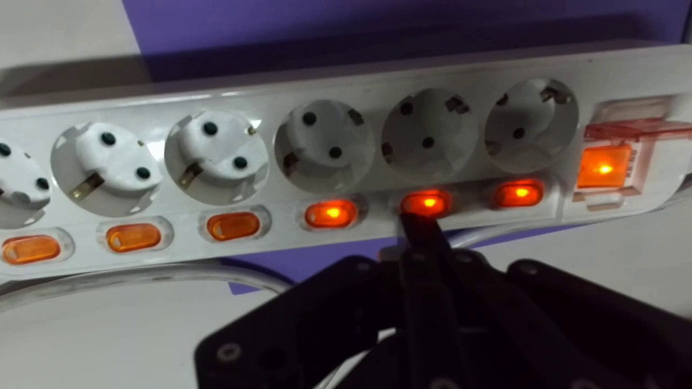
(1) Find the distance between the white power strip at (x=281, y=238) and the camera. In cm, please.
Solution: around 18 cm
(2) Find the distance between the main switch at (x=604, y=167) and the camera. In cm, please.
Solution: around 17 cm
(3) Find the distance between pixel (x=84, y=105) and the camera. In cm, please.
Solution: around 14 cm
(4) Find the distance between the purple sheet at (x=378, y=21) and the camera. In cm, please.
Solution: around 18 cm
(5) Find the distance between pixel (x=334, y=23) and the camera. In cm, please.
Solution: around 17 cm
(6) Find the distance between pixel (x=613, y=292) and the camera. In cm, please.
Solution: around 11 cm
(7) Which is closer to where the photo was taken from, pixel (x=486, y=203) or pixel (x=532, y=248)?
Solution: pixel (x=486, y=203)
(8) What's the distance from my viewpoint to pixel (x=200, y=27)? In cm, please.
Solution: around 17 cm
